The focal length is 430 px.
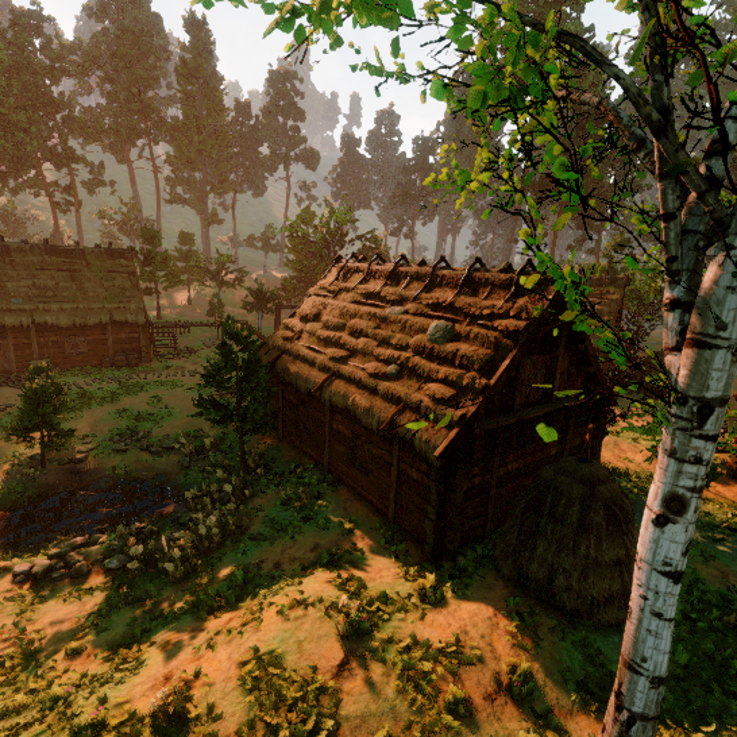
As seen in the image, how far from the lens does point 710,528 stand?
1403 centimetres

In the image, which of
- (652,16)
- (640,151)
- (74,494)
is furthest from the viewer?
(74,494)

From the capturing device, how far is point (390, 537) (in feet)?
41.6

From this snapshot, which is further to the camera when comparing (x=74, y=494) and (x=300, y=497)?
(x=74, y=494)

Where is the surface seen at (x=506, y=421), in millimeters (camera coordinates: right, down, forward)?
(3936, 1509, 12023)

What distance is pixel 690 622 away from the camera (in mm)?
9663

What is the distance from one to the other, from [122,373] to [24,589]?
62.3 feet

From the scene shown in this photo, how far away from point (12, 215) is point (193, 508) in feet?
211

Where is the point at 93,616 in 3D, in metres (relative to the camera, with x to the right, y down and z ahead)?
(-6.72, 6.10, 10.97)

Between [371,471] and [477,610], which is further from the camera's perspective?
[371,471]

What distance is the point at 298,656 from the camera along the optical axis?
7.82m

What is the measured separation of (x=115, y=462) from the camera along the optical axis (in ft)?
62.7

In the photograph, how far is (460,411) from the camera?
36.5 feet

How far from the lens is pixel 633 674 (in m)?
5.41

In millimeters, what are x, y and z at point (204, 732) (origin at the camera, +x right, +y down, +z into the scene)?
(-2421, 5417, 6556)

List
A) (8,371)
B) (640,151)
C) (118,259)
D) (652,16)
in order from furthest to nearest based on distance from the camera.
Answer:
1. (118,259)
2. (8,371)
3. (640,151)
4. (652,16)

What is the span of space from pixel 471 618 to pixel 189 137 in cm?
6900

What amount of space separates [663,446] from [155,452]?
19.8 m

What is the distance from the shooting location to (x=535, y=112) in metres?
8.63

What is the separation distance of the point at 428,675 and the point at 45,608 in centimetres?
1002

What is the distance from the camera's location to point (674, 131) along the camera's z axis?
180 inches

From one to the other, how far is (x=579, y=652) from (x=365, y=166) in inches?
3091
